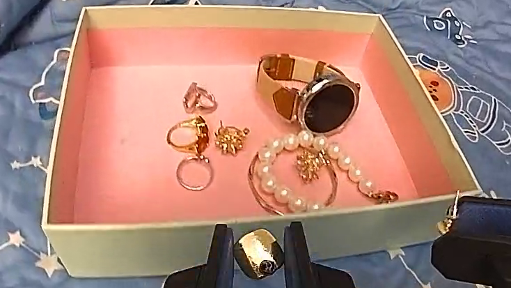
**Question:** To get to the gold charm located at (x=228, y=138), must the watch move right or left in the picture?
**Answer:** left

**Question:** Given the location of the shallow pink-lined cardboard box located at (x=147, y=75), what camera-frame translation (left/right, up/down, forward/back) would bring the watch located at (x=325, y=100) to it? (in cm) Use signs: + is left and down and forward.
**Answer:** +11.1, -1.8, +2.8

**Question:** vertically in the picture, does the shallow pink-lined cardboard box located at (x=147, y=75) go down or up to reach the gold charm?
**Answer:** down

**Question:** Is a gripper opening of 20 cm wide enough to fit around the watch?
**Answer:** yep

